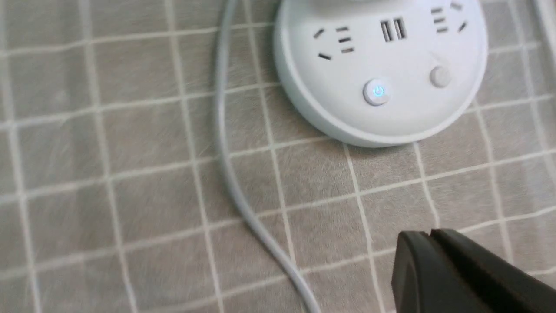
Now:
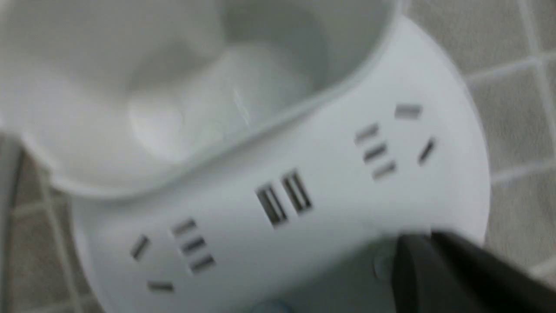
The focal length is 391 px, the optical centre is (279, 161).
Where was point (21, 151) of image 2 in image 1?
out of view
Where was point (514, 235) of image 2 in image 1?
[501, 83]
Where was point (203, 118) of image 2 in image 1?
out of view
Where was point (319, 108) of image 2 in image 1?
out of view
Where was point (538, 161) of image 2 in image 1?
[513, 45]
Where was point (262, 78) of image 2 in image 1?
out of view
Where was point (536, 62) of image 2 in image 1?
out of view
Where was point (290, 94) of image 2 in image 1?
out of view
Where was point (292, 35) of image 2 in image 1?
out of view
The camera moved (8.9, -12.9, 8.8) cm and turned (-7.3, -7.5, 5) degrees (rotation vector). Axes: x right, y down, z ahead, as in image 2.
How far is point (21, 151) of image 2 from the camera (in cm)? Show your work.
Match in image 1: out of view, so can't triangulate
Depth ≈ 14.3 cm
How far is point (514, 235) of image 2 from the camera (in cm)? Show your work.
Match in image 1: (501, 83)
Lens distortion: small
With the camera's turn undone = (501, 83) rotated by (7.3, 7.5, -5) degrees = (574, -5)
Disparity in y = -5 - 235 = -240 px
Pixels from centre = -5 - 161 = -166 px
Depth = (focal length · move down - pixels from centre · move ahead) / disparity = (391 · (-12.9) - (-166) · 8.8) / (-240) = (-5043.9 - (-1460.8)) / (-240) = -3583.1 / (-240) = 14.9 cm
